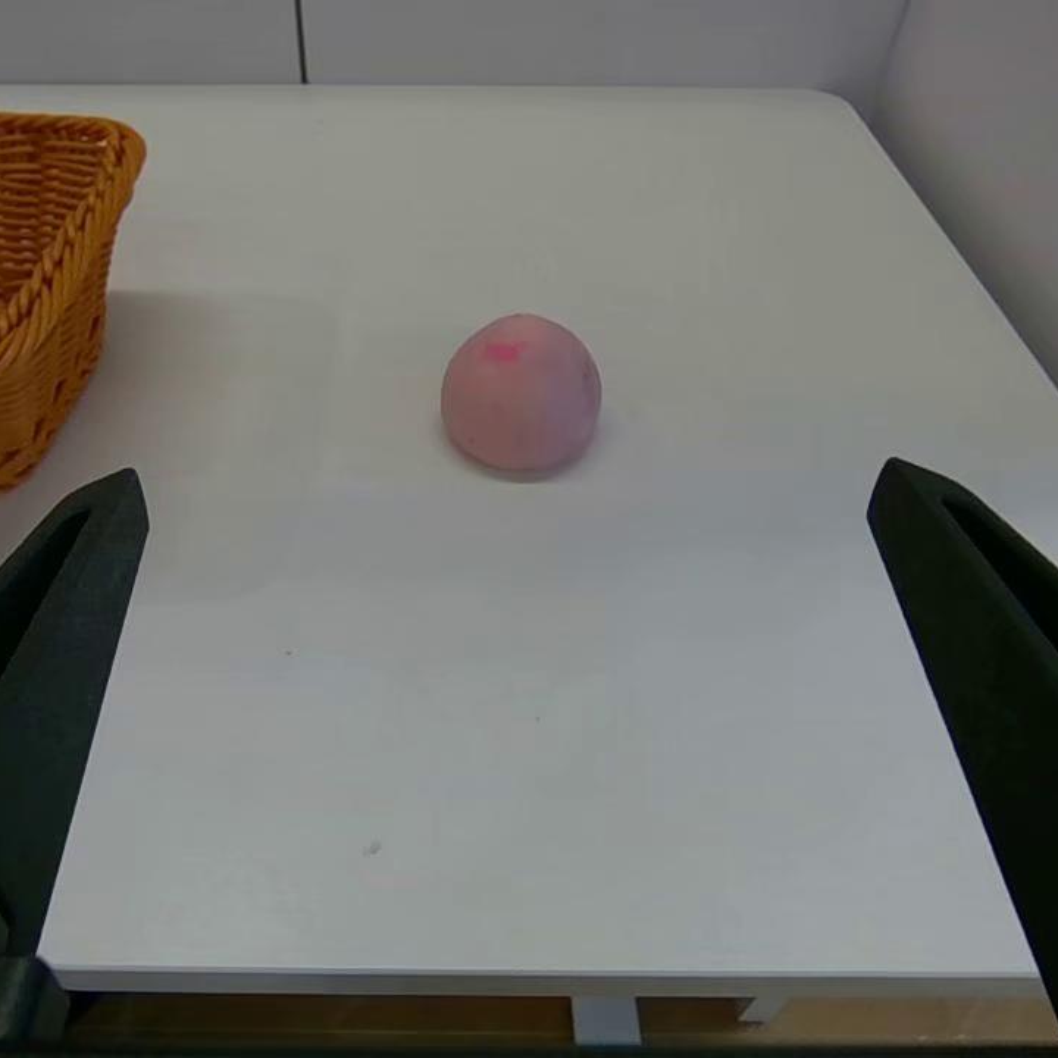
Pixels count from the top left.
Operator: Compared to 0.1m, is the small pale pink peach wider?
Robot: No.
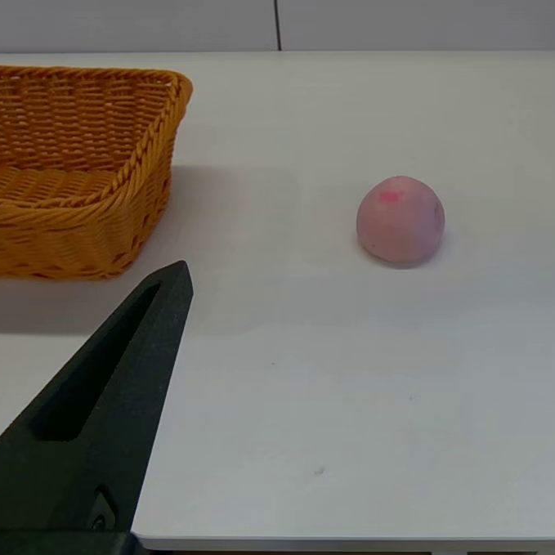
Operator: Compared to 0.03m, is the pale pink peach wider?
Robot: Yes.
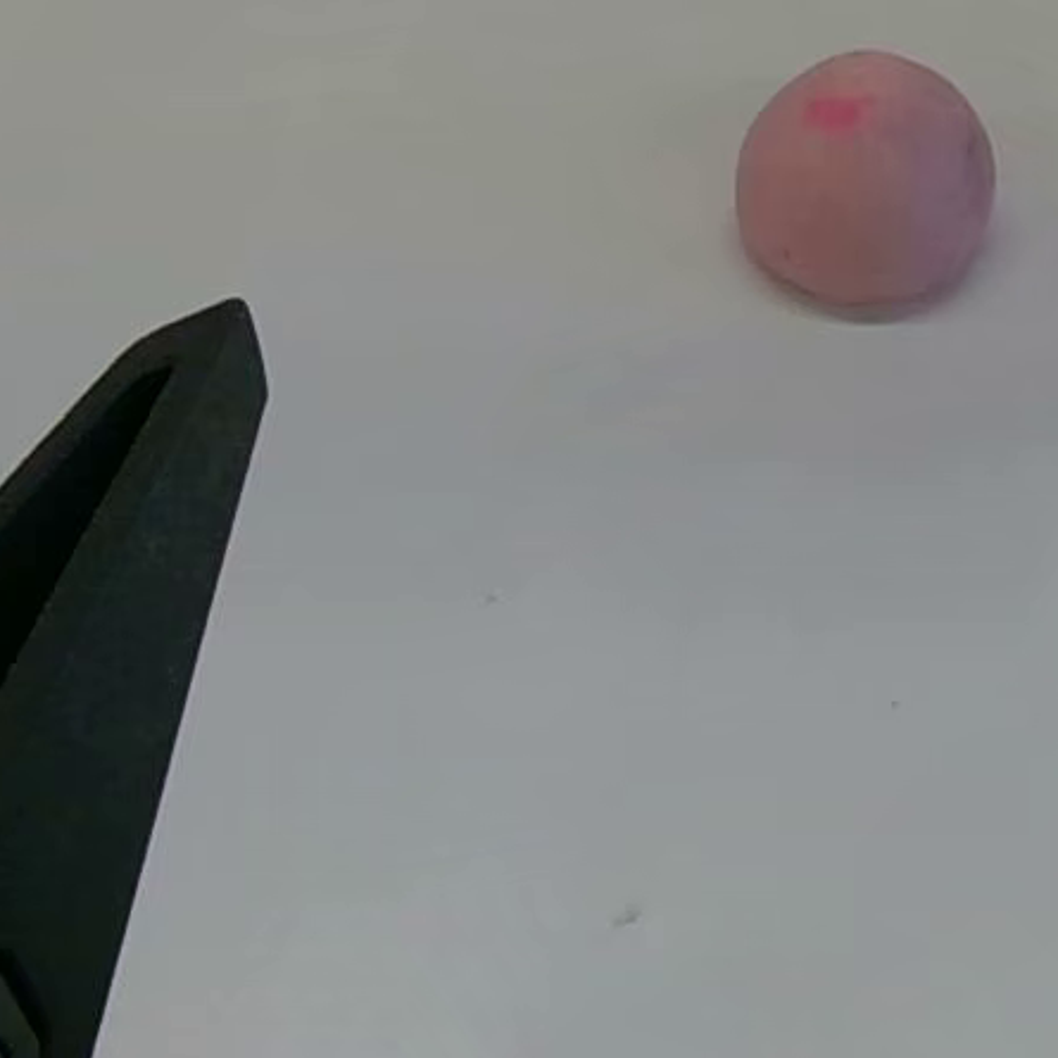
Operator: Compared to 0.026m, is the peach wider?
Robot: Yes.
